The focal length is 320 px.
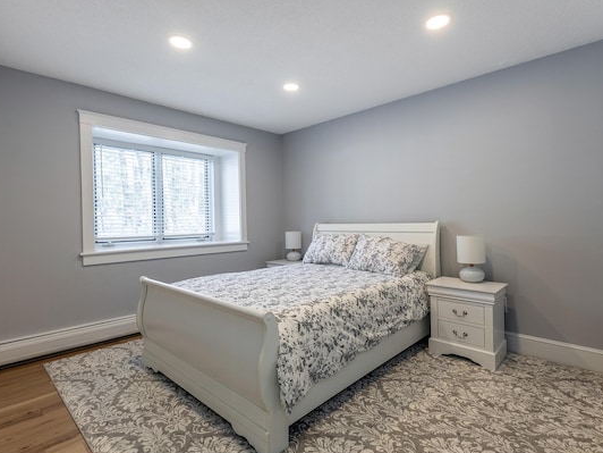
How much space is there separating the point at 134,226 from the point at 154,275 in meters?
0.66

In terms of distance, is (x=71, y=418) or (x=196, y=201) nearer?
(x=71, y=418)

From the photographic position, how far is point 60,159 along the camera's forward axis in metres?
2.99

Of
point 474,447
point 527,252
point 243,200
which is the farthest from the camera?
point 243,200

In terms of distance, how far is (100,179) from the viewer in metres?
3.53

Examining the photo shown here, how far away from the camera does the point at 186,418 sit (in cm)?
196

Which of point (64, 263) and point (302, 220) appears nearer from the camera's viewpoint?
point (64, 263)

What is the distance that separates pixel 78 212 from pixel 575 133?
4.37 m

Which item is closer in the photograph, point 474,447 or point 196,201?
point 474,447

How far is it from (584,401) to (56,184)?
174 inches

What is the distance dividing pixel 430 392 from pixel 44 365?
3084 millimetres

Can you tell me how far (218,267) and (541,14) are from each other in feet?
12.8

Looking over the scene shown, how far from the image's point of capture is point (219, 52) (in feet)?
8.12

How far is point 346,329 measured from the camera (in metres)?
2.07

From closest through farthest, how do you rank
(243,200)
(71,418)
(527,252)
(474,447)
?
(474,447), (71,418), (527,252), (243,200)

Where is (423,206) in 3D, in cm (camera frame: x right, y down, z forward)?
(129, -22, 332)

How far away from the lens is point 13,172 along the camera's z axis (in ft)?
9.05

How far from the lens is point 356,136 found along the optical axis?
3.89 metres

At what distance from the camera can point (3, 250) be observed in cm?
272

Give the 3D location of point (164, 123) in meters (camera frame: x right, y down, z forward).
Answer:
(-1.54, -1.17, 3.64)

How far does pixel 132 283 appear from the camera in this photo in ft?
11.3

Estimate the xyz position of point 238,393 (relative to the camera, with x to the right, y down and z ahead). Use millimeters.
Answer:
(-341, 912, 1764)

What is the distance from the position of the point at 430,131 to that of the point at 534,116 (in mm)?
889
